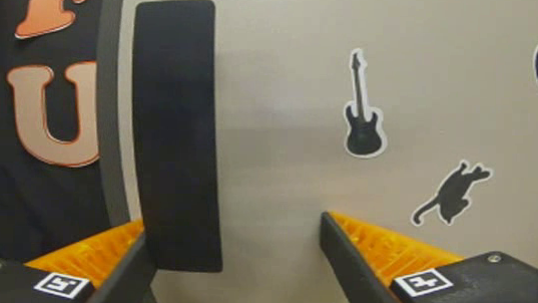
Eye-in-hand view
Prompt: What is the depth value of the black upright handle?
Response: Around 11.6 cm.

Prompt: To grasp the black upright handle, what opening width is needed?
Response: Around 3.3 cm.

